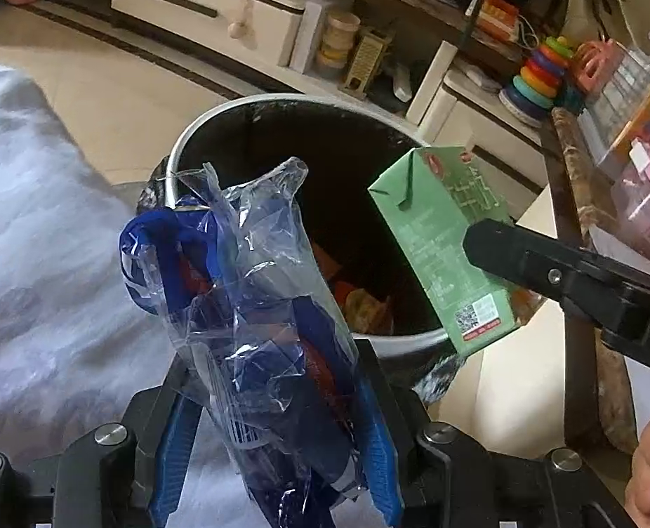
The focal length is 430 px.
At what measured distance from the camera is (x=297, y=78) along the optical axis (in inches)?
48.19

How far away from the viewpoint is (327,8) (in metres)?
1.093

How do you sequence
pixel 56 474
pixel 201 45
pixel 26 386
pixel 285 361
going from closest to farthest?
pixel 56 474
pixel 285 361
pixel 26 386
pixel 201 45

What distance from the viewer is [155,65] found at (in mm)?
1260

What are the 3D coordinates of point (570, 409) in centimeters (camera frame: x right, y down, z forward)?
(24.2, 14.2, 36.3)

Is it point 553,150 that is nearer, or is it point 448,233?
point 448,233

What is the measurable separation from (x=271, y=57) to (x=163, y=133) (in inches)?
15.75

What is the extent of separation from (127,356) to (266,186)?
0.116 metres

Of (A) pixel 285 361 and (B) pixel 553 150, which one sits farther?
(B) pixel 553 150

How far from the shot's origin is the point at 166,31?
1.288 meters

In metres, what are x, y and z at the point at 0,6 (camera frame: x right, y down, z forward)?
(-1.355, -1.104, 1.243)

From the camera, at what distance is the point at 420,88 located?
123.0cm

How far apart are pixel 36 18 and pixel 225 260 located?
6.128 feet

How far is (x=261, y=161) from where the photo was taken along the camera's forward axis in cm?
32.5

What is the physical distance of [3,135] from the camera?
22.6cm

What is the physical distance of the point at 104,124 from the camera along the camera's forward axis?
1.034m

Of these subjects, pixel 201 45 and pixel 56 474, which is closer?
pixel 56 474

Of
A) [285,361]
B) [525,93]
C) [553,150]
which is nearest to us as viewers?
[285,361]

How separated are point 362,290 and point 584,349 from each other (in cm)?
24.8

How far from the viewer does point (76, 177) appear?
228mm

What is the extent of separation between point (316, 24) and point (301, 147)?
956mm

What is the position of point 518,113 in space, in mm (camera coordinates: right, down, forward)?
(546, -405, 1084)

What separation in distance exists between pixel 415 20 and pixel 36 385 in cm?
119.1
